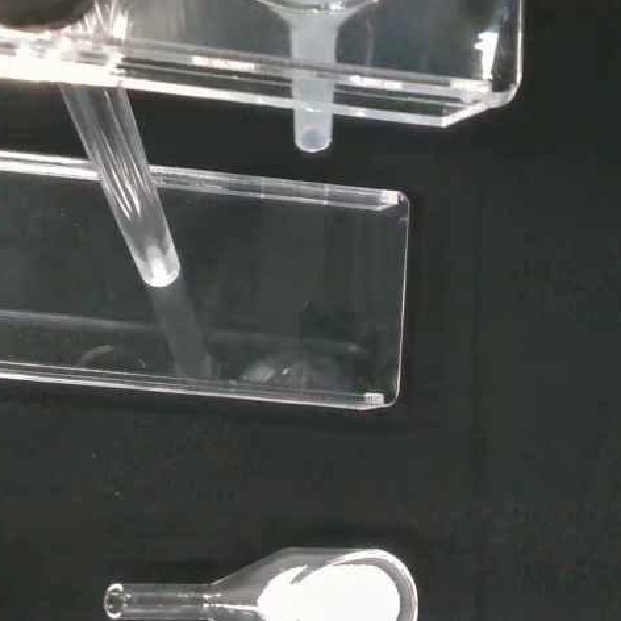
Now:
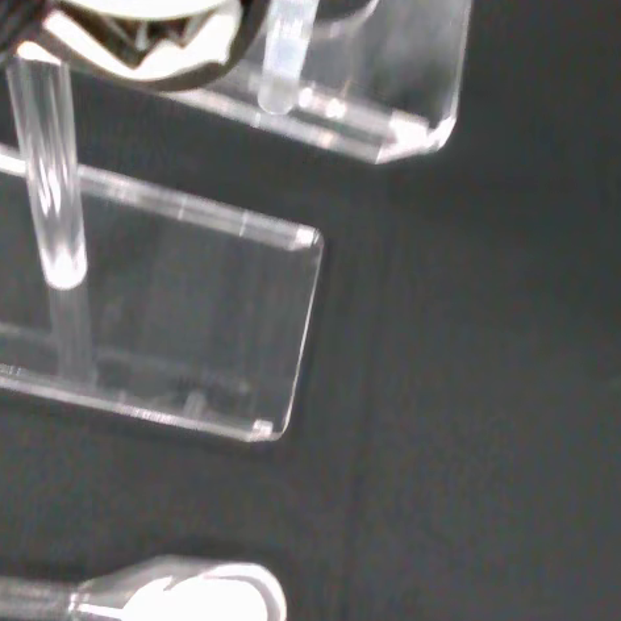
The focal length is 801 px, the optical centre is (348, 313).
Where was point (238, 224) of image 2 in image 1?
[321, 197]
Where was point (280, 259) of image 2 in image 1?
[369, 223]
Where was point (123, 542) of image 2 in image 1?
[249, 537]
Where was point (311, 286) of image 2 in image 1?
[404, 249]
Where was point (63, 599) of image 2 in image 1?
[198, 599]
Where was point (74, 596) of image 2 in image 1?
[207, 595]
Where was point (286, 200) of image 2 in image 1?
[366, 162]
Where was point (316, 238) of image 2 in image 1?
[401, 199]
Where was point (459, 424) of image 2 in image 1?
[582, 375]
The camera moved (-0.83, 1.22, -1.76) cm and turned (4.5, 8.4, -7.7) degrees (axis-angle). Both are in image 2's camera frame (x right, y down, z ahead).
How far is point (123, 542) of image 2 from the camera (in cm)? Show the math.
Match in image 1: (249, 537)
Lens distortion: small
Without the rotation = (249, 537) rotated by (-4.5, -8.4, 7.7) degrees = (87, 591)
Parallax in y = 591 - 542 = 49 px
Pixels from centre = 591 - 313 = 278 px
Depth = (focal length × move down - pixels from centre × move ahead) / parallax = (801 × 1.22 - 278 × (-1.76)) / 49 = (977.22 - (-489.28)) / 49 = 1466.5 / 49 = 29.9 cm
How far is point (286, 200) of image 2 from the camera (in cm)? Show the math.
Match in image 1: (366, 162)
Lens distortion: small
Without the rotation = (366, 162) rotated by (-4.5, -8.4, 7.7) degrees = (265, 221)
Parallax in x = 265 - 286 = -21 px
Pixels from centre = 265 - 348 = -83 px
Depth = (focal length × move right - pixels from centre × move ahead) / parallax = (801 × (-0.83) - (-83) × (-1.76)) / (-21) = (-664.83 - 146.08) / (-21) = -810.91 / (-21) = 38.6 cm
